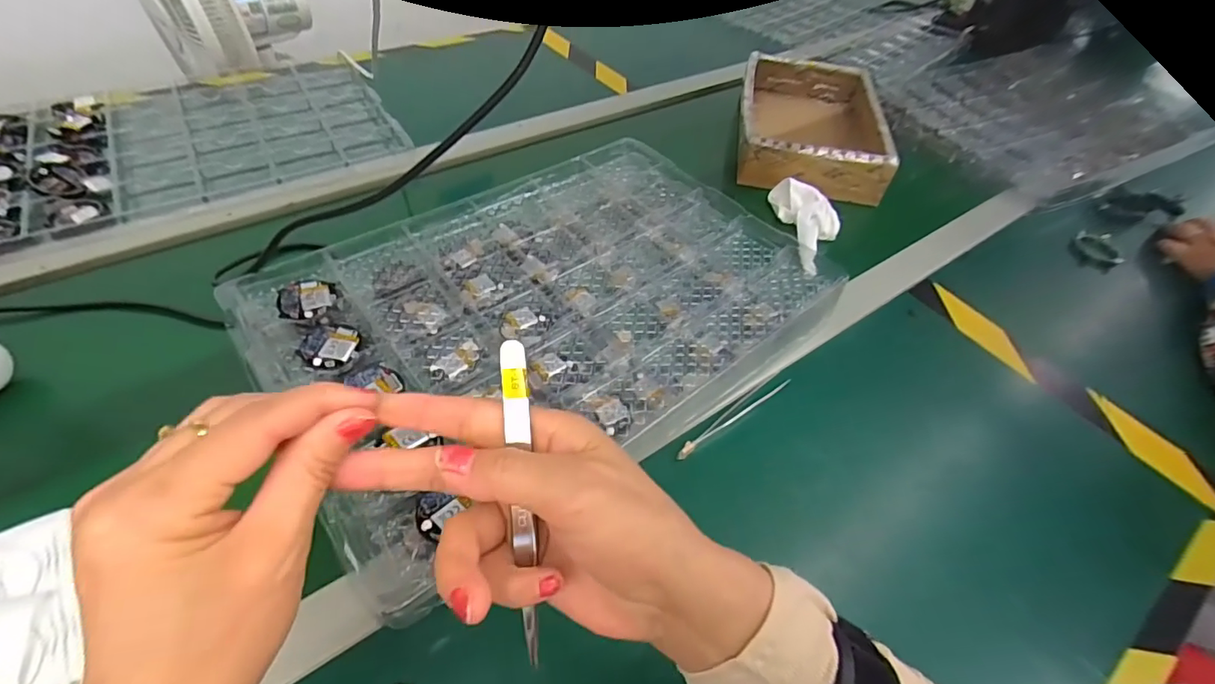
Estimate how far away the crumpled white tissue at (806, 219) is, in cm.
57.8
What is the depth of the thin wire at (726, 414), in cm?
42.5
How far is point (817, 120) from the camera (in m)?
0.679
